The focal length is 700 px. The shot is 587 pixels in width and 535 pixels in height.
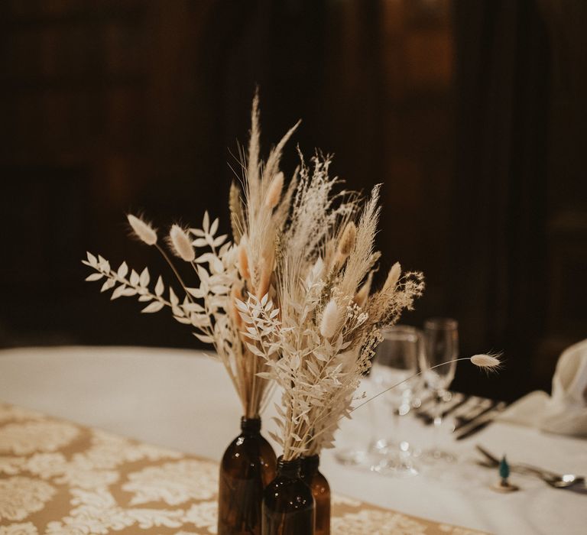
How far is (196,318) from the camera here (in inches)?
32.8

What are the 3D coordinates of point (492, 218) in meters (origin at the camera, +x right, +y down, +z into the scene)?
(1.13, -0.27, 3.96)

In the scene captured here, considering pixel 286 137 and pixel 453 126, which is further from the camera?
pixel 453 126

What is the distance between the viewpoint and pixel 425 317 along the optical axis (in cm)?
488

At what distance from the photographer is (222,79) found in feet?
16.5

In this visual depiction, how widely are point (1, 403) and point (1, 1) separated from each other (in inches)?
179

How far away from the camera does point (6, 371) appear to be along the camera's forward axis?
1.74 meters

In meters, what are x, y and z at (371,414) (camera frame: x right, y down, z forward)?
(0.15, 0.28, 1.32)

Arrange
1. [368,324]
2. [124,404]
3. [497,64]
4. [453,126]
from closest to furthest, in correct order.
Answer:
1. [368,324]
2. [124,404]
3. [497,64]
4. [453,126]

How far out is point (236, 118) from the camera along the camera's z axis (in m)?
5.00

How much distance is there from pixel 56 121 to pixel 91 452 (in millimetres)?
4420

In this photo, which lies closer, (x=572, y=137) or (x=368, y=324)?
(x=368, y=324)

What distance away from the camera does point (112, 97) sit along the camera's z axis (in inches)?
201

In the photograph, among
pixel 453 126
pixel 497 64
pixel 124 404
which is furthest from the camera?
pixel 453 126

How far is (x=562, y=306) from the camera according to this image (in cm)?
405

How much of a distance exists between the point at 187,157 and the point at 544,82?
8.05 feet

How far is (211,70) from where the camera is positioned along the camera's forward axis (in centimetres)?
495

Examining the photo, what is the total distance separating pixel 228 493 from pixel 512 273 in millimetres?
3410

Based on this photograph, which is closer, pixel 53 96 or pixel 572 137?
pixel 572 137

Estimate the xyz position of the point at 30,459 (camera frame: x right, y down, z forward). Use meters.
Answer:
(-0.46, 0.34, 1.22)

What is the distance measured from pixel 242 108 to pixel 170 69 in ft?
1.88

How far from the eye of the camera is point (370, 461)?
122 centimetres

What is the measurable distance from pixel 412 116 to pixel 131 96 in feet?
6.92
